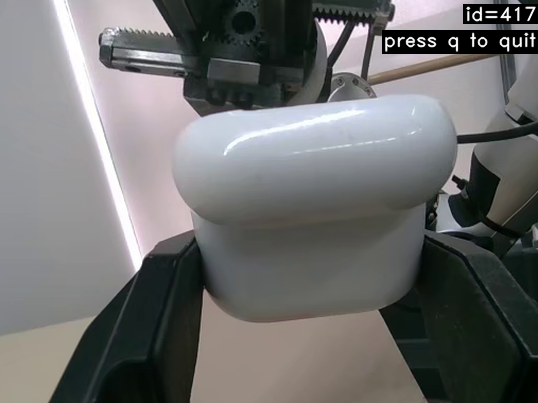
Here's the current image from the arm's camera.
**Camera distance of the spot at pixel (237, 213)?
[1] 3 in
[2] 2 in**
1

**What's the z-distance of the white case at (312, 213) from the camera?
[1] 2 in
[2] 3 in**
2

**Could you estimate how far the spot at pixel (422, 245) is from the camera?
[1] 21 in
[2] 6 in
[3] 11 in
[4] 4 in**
4

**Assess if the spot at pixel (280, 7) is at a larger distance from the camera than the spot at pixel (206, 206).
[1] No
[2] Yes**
2

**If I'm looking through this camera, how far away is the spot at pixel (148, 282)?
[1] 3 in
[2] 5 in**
1

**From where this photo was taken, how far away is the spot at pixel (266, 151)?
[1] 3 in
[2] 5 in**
1

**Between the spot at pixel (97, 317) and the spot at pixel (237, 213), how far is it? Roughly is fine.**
1 in

